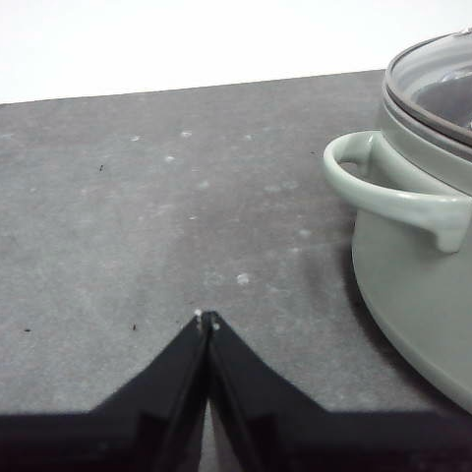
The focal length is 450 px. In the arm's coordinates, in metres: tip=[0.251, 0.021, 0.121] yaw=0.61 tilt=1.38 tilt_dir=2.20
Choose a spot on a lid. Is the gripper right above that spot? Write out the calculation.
Lid: pixel (451, 81)
Going straight down, the gripper lands: below the image
Gap right in the image ≈ 0.156 m
Gap up in the image ≈ 0.190 m
Image right, in the arm's axes = (cos(yaw), sin(yaw)) = (cos(0.61), sin(0.61)) = (0.820, 0.573)
Image up, in the arm's axes = (-sin(yaw), cos(yaw)) = (-0.573, 0.820)
Move = gap right · image right + gap up · image up = 0.156 · (0.820, 0.573) + 0.190 · (-0.573, 0.820) = (0.019, 0.245) m
Target = tip + move = (0.251, 0.021) + (0.019, 0.245) = (0.270, 0.266) m
Distance to move = √(0.019² + 0.245²) = 0.246 m
Lined up (within 0.02 m)? 0.246 ≥ 0.02, so no
